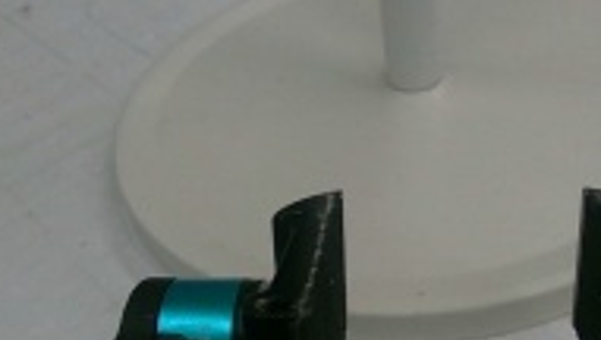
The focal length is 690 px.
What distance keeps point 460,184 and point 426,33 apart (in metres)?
0.056

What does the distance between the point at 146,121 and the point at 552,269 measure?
0.484 ft

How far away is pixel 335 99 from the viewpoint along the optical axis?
0.239m

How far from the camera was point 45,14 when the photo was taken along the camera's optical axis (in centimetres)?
36.1

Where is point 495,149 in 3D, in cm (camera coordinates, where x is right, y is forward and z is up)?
(5.9, 20.2, 0.6)

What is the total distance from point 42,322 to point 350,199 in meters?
0.092

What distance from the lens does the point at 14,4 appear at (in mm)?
376

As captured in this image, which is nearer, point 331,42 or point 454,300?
point 454,300

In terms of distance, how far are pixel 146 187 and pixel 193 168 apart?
0.015m

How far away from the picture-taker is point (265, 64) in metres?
0.266

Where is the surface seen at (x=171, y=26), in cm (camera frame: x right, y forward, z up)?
(-5.7, 32.9, 6.5)

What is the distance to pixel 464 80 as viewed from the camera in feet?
0.768

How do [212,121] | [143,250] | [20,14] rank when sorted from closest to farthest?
[143,250] < [212,121] < [20,14]

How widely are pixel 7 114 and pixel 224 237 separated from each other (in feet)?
0.458

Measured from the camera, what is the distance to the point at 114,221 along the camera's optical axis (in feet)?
0.739

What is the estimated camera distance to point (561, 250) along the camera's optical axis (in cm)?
16.7

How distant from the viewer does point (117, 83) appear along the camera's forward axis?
0.295 metres

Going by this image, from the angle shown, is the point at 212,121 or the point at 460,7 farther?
the point at 460,7

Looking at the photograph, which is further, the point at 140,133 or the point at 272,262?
the point at 140,133

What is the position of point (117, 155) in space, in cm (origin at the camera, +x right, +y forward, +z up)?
(-5.8, 23.3, 0.4)

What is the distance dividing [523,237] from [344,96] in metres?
0.090

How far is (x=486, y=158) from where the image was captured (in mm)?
200

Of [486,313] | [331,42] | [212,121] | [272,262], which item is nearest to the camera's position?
[486,313]
